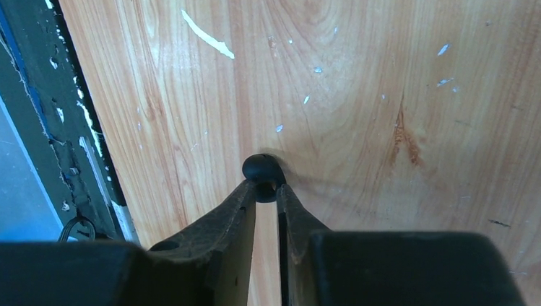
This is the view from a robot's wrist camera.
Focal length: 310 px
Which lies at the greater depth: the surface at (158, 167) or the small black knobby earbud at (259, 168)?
the surface at (158, 167)
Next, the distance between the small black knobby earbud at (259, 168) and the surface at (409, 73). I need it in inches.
3.2in
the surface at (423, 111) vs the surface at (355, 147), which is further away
the surface at (355, 147)
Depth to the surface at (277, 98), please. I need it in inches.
5.6in
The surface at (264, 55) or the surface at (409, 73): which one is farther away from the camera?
the surface at (264, 55)
